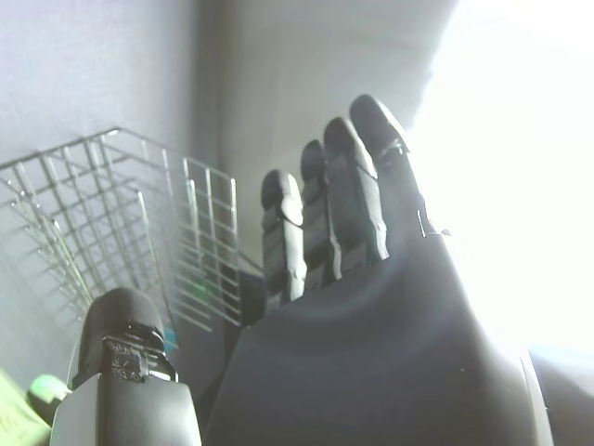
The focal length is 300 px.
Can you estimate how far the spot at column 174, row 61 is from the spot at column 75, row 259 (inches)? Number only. 9.6
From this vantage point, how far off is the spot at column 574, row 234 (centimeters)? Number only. 42.6
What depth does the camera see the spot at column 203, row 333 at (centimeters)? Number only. 65.3
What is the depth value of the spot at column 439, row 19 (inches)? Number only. 13.1
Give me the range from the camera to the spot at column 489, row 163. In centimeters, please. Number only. 39.2
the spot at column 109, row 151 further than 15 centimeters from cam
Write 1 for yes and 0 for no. 1
